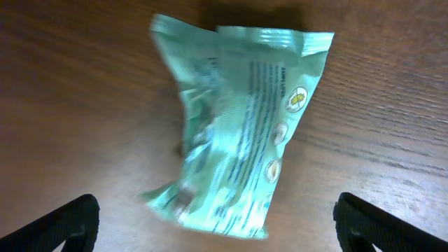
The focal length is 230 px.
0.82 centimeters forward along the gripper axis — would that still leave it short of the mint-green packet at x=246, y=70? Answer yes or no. yes
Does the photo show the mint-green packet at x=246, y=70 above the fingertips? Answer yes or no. yes
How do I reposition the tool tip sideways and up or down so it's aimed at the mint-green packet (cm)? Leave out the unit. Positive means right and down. (+1.0, -5.2)
